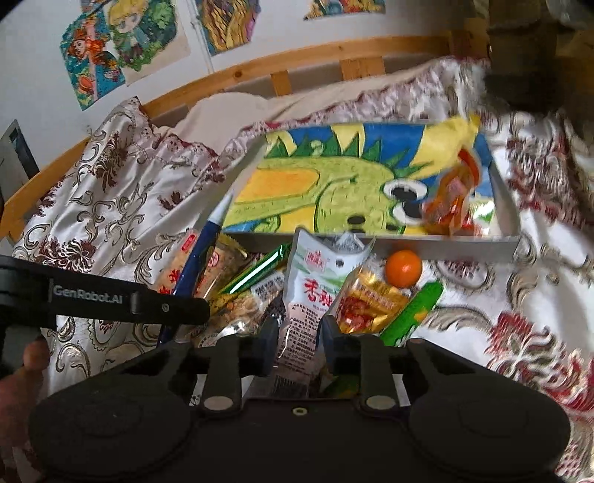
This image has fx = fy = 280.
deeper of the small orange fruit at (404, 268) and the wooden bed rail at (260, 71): the wooden bed rail
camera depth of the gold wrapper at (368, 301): 0.217m
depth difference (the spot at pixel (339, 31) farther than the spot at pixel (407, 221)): 0.302m
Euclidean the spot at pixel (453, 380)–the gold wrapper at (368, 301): 0.158m
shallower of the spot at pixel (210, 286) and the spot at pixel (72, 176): the spot at pixel (210, 286)
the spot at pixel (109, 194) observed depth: 0.495m
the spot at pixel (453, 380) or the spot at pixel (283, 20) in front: the spot at pixel (453, 380)
